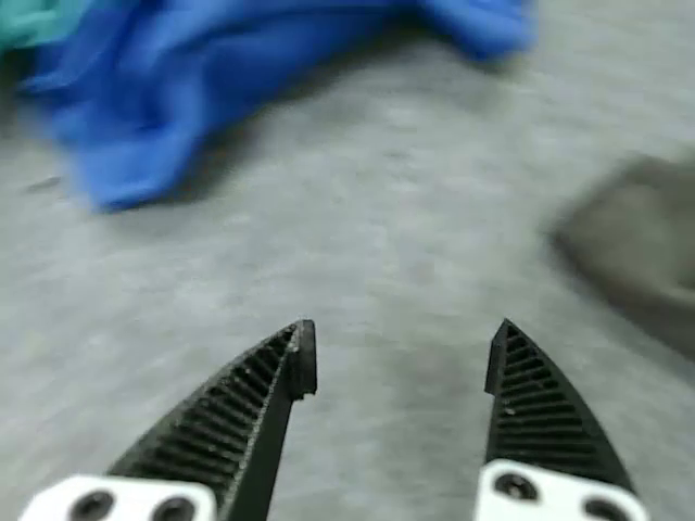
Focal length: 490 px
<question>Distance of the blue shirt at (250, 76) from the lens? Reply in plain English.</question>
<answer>Close to 19.6 centimeters.</answer>
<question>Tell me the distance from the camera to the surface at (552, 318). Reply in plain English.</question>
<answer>It's roughly 21.9 centimeters from the lens.</answer>
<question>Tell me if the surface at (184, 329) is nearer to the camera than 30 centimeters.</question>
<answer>yes</answer>
